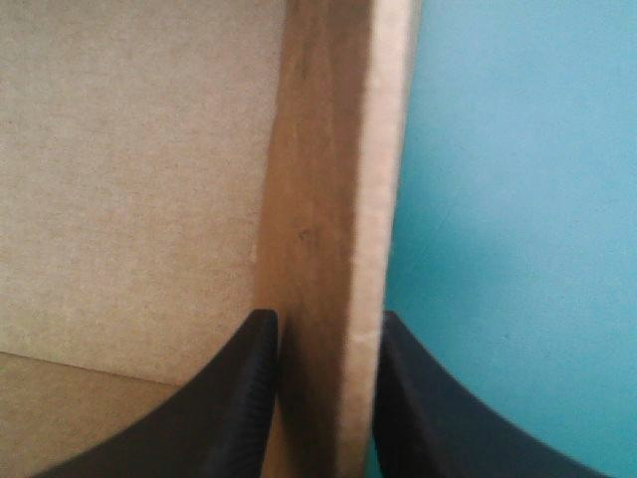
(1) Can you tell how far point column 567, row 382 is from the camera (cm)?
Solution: 17.9 cm.
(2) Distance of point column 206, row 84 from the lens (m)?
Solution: 0.173 m.
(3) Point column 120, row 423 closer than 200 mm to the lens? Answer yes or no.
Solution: Yes.
